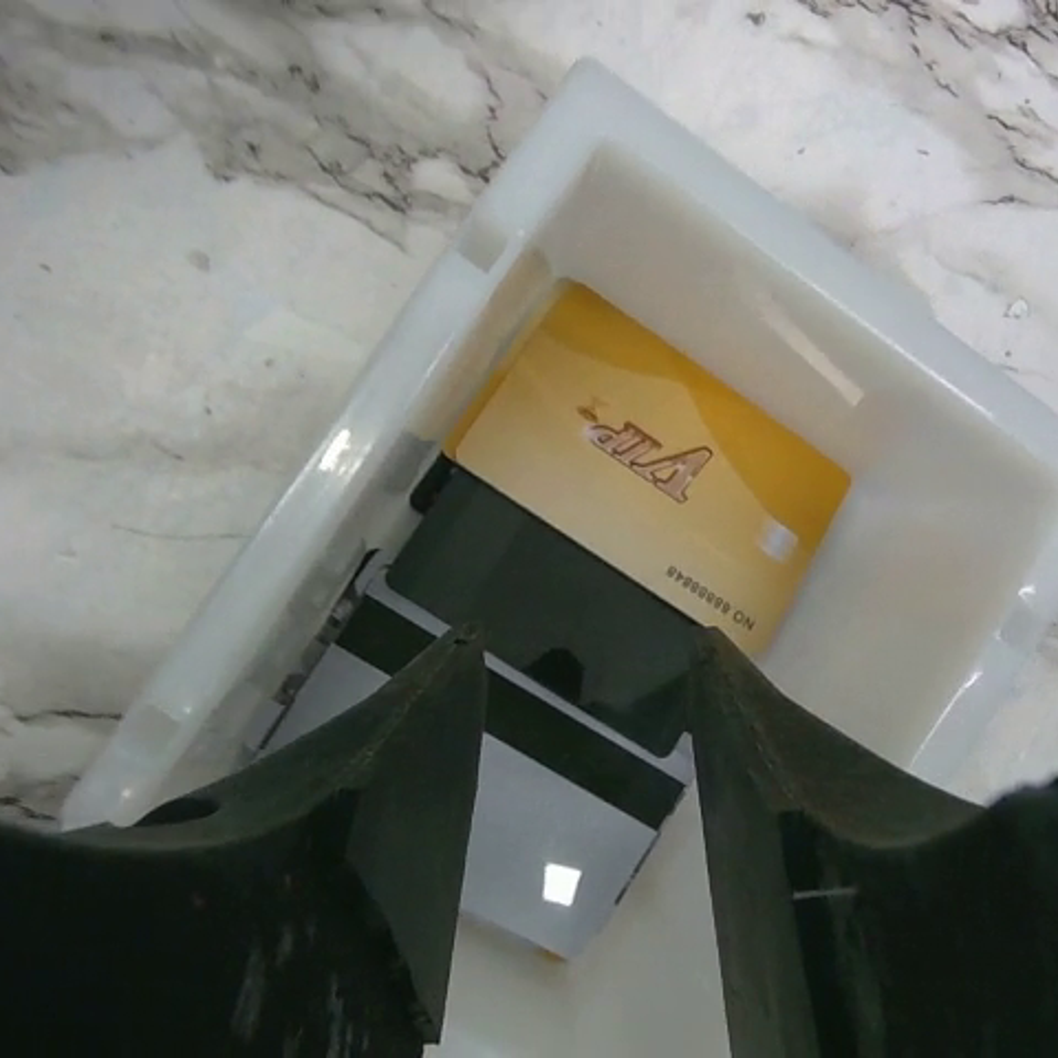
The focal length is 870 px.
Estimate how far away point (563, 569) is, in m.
0.198
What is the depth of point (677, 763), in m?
0.203
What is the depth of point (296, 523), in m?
0.131
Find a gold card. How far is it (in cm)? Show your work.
Pixel: (600, 428)
Endpoints: (506, 365), (808, 566)
Apparent size = sqrt((808 - 506)^2 + (566 - 365)^2) = 363 px
Actual size ≈ 8.8 cm
Depth = focal length * actual size / apparent size = 870 * 8.8 / 363 = 21.1 cm
